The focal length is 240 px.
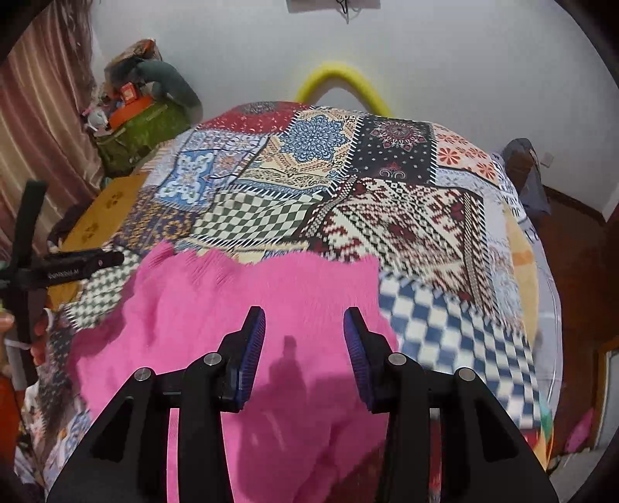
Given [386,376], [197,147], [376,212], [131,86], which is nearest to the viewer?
[386,376]

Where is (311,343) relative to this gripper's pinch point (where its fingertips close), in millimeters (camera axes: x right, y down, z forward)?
(5, 25, 33)

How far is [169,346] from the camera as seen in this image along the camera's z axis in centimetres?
17.4

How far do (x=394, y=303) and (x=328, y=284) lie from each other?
0.055 metres

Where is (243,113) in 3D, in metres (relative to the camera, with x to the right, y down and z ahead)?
(-0.146, -0.350, 0.499)

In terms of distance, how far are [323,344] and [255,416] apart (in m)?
0.069

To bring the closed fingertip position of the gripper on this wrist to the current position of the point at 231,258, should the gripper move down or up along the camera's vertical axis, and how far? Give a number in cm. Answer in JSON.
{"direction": "up", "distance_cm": 3.4}

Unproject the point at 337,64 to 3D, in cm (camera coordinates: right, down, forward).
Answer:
(16.8, -91.2, 85.4)

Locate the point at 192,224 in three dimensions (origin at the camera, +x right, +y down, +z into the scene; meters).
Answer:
(-0.196, -0.057, 0.390)

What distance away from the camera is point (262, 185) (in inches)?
14.55

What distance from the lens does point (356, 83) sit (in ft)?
2.962

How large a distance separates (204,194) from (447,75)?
1.141 meters

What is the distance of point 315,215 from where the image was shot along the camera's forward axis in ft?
0.891

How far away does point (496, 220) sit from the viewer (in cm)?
26.5

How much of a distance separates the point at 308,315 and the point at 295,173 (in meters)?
0.278

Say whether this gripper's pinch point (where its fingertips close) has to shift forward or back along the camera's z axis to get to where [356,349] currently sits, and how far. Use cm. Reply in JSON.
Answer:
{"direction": "back", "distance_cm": 3.6}

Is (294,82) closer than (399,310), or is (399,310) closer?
(399,310)

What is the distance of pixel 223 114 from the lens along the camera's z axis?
51.4 centimetres

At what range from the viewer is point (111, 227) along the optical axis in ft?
1.584

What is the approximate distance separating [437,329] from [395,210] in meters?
0.185

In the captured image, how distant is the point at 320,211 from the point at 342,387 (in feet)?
0.643

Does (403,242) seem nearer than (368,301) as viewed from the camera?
No

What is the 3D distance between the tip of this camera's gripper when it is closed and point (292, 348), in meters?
0.043

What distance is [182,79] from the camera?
1000mm

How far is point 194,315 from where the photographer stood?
7.80 inches

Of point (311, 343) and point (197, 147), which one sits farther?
point (197, 147)

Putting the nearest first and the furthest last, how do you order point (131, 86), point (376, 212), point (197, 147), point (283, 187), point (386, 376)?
point (386, 376)
point (376, 212)
point (283, 187)
point (197, 147)
point (131, 86)
